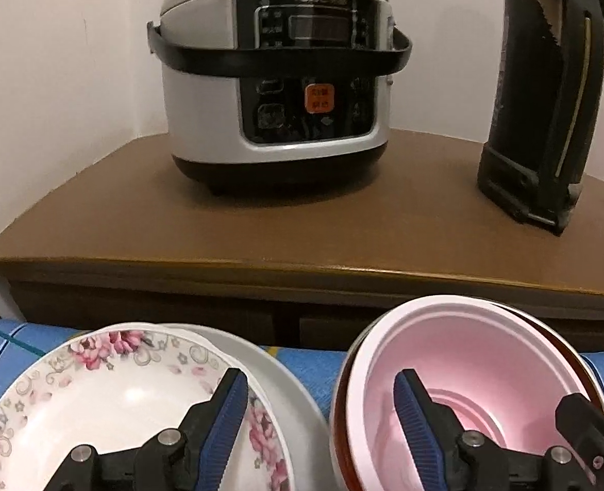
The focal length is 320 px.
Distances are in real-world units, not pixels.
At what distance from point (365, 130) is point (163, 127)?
1.525ft

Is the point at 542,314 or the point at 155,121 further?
the point at 155,121

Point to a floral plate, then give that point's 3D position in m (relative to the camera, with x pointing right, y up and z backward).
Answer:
(108, 402), at (-0.109, -0.081, -0.136)

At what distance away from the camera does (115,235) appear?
0.225 metres

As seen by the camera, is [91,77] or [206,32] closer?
[206,32]

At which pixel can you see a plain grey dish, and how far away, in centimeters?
(300, 402), 14.8 centimeters

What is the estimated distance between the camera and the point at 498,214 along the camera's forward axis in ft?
0.809

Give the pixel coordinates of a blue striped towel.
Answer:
(305, 366)

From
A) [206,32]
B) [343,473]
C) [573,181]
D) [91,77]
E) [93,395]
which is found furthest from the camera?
[91,77]

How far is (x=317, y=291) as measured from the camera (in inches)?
7.38

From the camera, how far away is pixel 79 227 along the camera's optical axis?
24.7 cm

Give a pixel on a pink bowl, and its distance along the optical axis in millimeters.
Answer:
(470, 366), 129 millimeters

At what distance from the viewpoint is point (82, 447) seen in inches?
2.31

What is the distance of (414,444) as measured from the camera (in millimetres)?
80

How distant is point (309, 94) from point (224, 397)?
0.191m

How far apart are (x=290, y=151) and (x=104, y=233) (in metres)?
0.166

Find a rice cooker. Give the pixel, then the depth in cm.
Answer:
[279,67], 18.5 cm

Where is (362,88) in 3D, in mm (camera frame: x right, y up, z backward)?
(43, 120, -217)

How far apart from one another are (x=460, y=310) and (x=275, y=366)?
0.102 m

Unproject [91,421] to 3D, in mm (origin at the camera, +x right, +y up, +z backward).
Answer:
(-120, -91, -127)

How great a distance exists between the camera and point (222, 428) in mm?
82

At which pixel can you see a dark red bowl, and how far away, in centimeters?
(575,361), 10.2 centimeters

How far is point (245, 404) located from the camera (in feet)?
0.360
